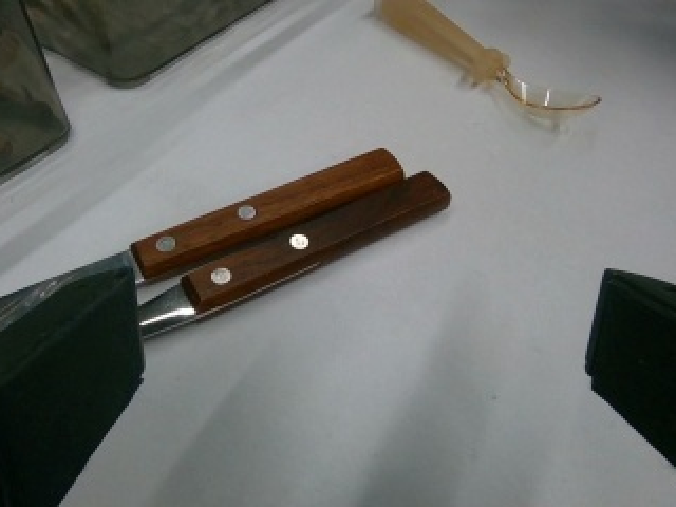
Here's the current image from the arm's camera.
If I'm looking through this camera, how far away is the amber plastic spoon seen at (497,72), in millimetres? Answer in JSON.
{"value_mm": 226}
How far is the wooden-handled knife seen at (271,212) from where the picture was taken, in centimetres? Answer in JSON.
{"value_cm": 15.0}
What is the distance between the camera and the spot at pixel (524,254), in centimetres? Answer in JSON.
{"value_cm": 16.7}
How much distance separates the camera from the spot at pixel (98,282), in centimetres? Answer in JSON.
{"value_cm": 7.3}
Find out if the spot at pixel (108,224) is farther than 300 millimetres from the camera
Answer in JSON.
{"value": false}
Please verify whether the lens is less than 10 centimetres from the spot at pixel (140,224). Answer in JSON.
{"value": false}
